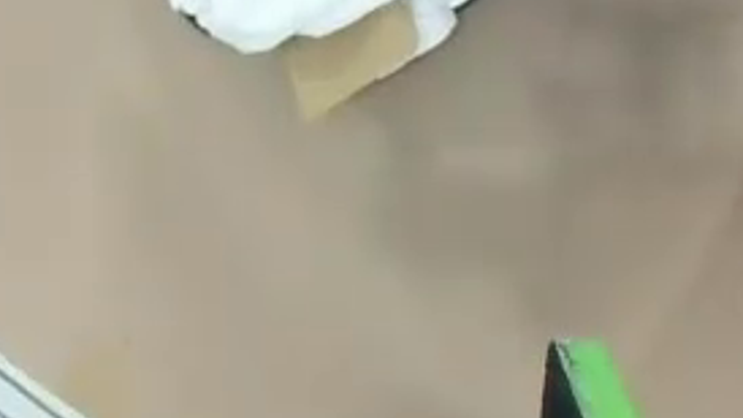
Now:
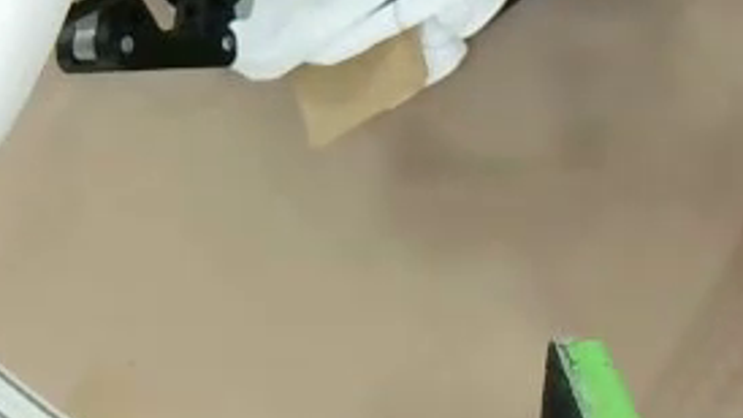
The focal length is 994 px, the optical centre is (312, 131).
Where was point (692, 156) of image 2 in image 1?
[681, 124]
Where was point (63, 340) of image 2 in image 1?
[57, 324]
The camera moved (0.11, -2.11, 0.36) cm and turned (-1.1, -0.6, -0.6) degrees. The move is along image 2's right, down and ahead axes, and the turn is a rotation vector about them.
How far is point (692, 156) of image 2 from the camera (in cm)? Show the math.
Same point in image 1: (681, 124)
Lens distortion: too large to triangulate
Depth ≈ 42.6 cm
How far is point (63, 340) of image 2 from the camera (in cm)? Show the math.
Same point in image 1: (57, 324)
Lens distortion: too large to triangulate
Depth ≈ 52.9 cm
